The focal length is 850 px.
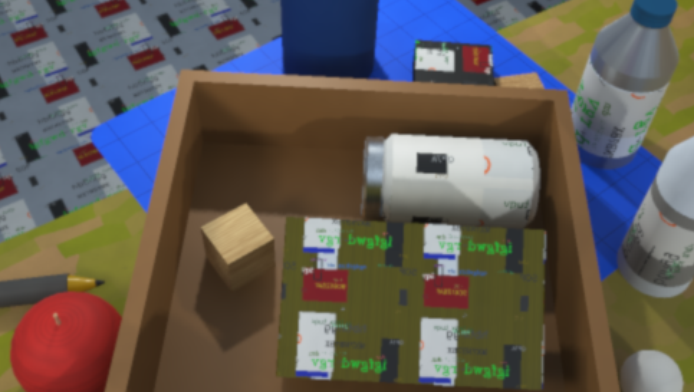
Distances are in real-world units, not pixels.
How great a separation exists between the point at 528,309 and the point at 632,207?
199mm

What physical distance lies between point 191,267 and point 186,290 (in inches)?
0.77

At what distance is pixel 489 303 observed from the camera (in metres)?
0.532

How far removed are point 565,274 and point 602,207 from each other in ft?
0.368

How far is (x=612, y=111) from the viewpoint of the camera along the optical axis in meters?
0.650

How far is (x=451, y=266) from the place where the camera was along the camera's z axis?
1.752 ft

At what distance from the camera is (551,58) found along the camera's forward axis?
78.2cm

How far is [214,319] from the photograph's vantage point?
604 mm

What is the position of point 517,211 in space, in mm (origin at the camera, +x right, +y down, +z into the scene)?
(124, 11, 616)

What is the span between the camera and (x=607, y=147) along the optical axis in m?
0.681

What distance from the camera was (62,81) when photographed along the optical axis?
1778 millimetres

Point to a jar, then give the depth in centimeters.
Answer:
(450, 181), 60.9 centimeters

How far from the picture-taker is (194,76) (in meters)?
0.647

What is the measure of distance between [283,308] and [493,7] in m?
1.572

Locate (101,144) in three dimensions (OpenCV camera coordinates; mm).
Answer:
(-204, -43, 701)

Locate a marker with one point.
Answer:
[6,293]
